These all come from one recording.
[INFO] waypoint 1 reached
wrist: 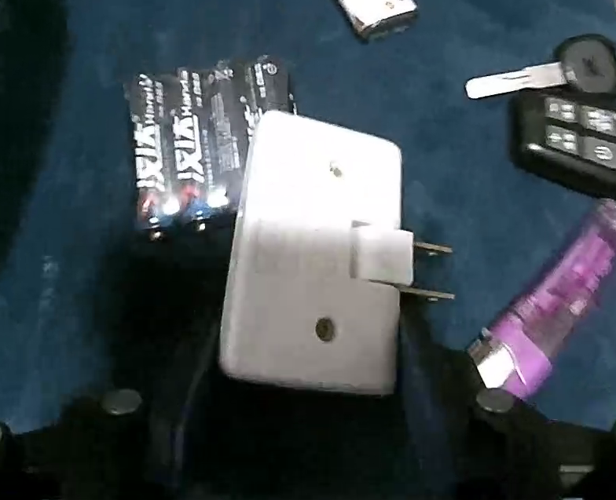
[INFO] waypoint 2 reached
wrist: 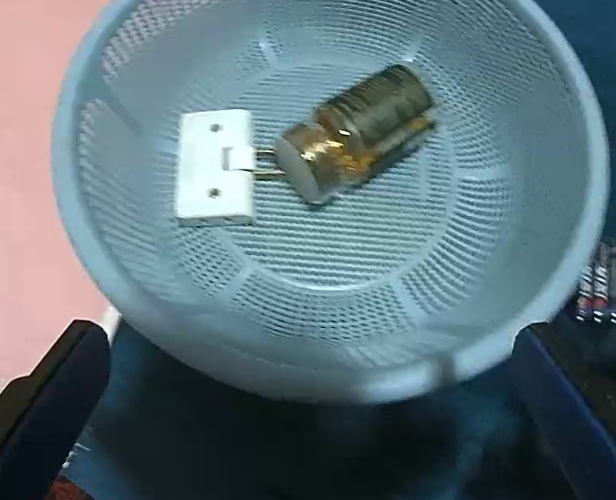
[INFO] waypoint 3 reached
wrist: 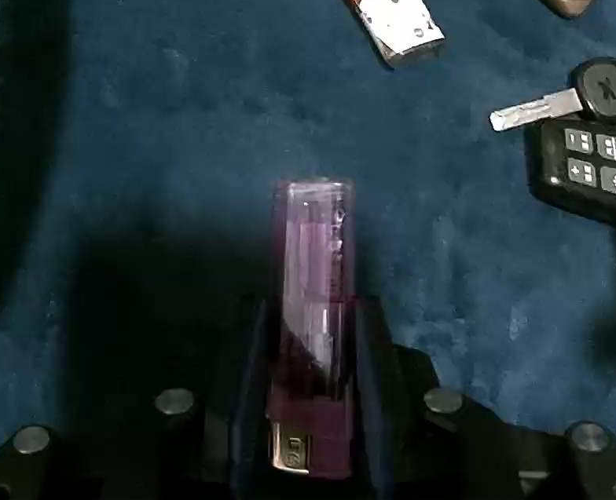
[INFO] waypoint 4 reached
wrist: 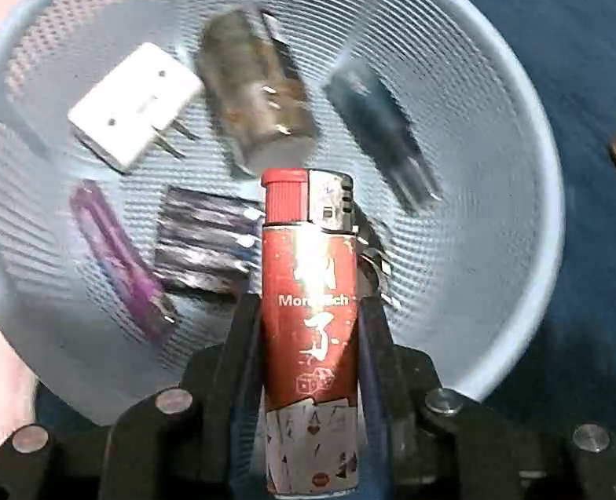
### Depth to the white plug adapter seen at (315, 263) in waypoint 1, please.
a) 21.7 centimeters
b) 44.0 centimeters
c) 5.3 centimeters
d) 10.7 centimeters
d) 10.7 centimeters

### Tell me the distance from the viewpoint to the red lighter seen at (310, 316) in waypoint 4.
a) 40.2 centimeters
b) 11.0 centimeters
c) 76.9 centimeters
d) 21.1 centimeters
b) 11.0 centimeters

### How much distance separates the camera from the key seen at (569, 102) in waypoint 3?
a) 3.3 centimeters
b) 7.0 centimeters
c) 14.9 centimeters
c) 14.9 centimeters

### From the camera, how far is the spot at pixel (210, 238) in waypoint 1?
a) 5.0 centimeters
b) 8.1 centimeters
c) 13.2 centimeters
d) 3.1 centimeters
c) 13.2 centimeters

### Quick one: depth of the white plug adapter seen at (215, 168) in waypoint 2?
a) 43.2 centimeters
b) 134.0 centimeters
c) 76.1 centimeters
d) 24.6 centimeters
d) 24.6 centimeters

